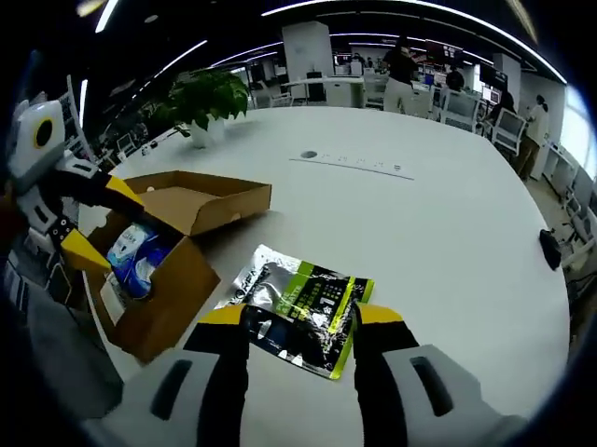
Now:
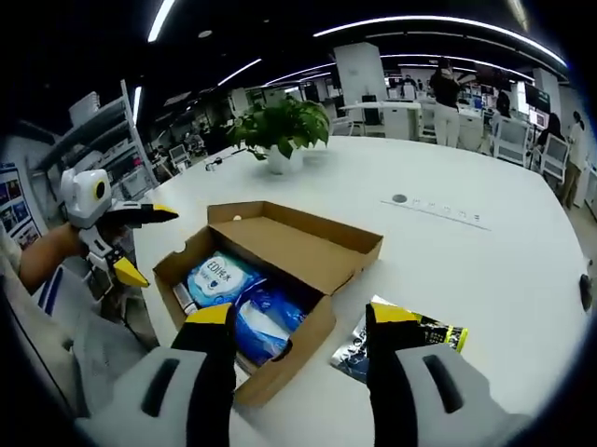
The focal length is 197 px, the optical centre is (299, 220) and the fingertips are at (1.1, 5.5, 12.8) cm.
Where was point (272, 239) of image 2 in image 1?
[171, 201]
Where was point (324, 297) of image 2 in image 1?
[183, 238]
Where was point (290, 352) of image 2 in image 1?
[156, 294]
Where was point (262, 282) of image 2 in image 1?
[155, 238]
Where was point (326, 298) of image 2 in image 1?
[186, 239]
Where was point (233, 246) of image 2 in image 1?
[138, 211]
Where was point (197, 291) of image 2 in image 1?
[112, 258]
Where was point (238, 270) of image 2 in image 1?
[142, 233]
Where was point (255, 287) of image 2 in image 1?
[149, 244]
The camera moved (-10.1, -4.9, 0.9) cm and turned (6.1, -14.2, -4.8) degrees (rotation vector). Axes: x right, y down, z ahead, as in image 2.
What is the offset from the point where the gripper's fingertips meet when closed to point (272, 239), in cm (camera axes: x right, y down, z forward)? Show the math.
In image 1: (171, 201)
Lens distortion: too large to triangulate
Estimated depth ≈ 33.8 cm
Right of the camera ≈ -4.7 cm
Down from the camera ≈ 3.4 cm
From the fingertips = (right, down, depth) - fingertips = (-4.7, 3.4, 33.8) - (1.1, 5.5, 12.8) = (-5.8, -2.1, 21.0) cm
Would the fingertips close on that exact spot? no
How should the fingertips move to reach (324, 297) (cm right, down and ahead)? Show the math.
In image 1: (183, 238)
Lens distortion: too large to triangulate
Estimated depth ≈ 19.2 cm
Right of the camera ≈ 2.5 cm
Down from the camera ≈ 8.0 cm
From the fingertips = (right, down, depth) - fingertips = (2.5, 8.0, 19.2) - (1.1, 5.5, 12.8) = (1.4, 2.5, 6.4) cm
Would the fingertips close on that exact spot? no
